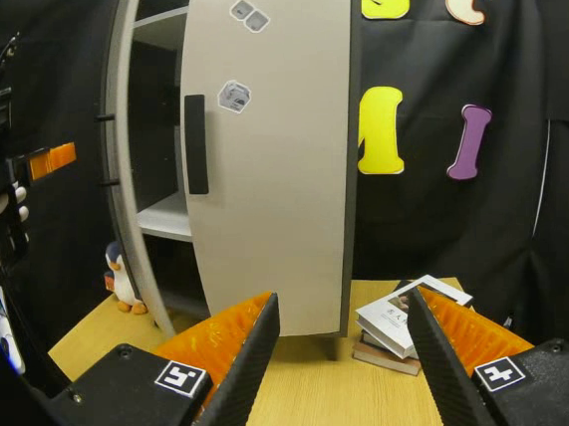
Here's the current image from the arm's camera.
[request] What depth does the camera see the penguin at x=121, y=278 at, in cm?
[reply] 75.3 cm
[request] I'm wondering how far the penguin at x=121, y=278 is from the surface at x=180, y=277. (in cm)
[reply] 24.0 cm
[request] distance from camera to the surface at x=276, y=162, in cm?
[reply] 42.9 cm
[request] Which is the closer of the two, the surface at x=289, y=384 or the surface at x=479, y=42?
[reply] the surface at x=289, y=384
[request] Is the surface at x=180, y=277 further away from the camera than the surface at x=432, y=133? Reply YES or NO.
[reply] NO
